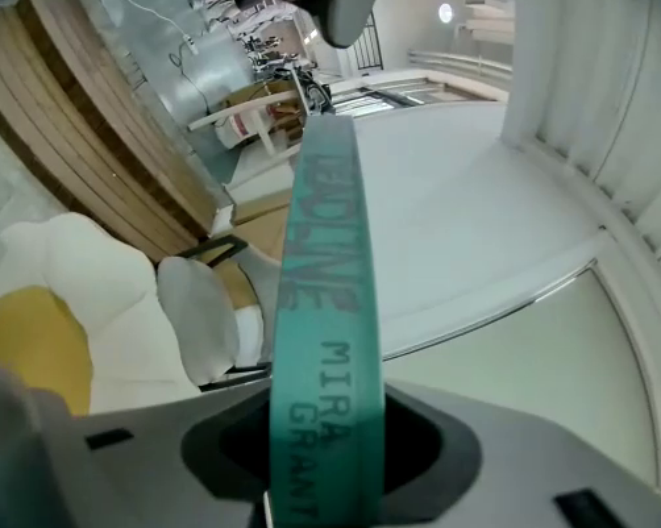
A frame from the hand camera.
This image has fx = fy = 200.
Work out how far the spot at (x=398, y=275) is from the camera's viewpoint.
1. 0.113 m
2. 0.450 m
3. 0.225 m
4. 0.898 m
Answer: 4. 0.898 m
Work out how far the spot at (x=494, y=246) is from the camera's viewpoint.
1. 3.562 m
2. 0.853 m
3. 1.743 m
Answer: 2. 0.853 m
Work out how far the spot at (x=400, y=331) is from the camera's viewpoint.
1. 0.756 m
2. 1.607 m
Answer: 1. 0.756 m
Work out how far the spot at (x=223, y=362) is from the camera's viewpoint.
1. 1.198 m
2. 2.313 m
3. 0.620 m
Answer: 3. 0.620 m
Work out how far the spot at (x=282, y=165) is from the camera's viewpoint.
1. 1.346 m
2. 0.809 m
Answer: 1. 1.346 m
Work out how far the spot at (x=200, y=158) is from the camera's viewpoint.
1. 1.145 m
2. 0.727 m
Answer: 1. 1.145 m
